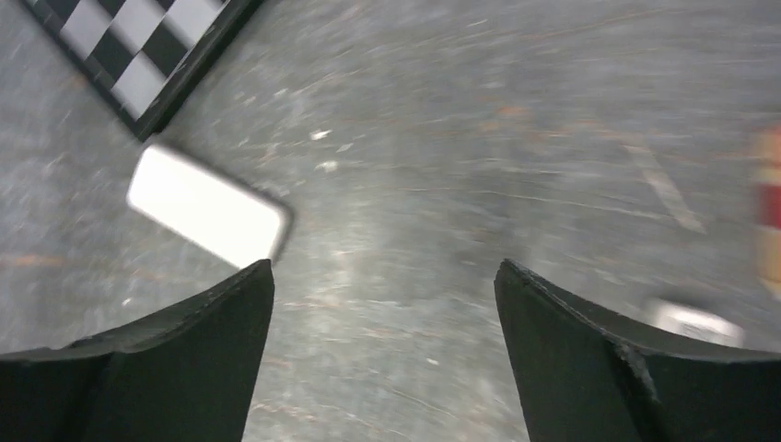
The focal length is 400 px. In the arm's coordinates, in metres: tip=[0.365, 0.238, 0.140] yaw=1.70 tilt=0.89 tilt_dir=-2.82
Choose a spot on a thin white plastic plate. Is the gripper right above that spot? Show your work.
Thin white plastic plate: at (223, 216)
Where the gripper would land: (431, 243)
Offset right in the picture ≈ -0.155 m
Offset up in the picture ≈ 0.019 m
Picture right, in the arm's axes = (cos(yaw), sin(yaw)) = (cos(1.70), sin(1.70)) = (-0.129, 0.992)
Picture up, in the arm's axes = (-sin(yaw), cos(yaw)) = (-0.992, -0.129)
Move = offset right * picture right + offset up * picture up = -0.155 * (-0.129, 0.992) + 0.019 * (-0.992, -0.129) = (0.001, -0.156) m
Goal = tip + move = (0.365, 0.238) + (0.001, -0.156) = (0.366, 0.082) m
Length of the move = sqrt(0.001^2 + (-0.156)^2) = 0.156 m
Lined up (within 0.02 m)? 0.156 >= 0.02, so no
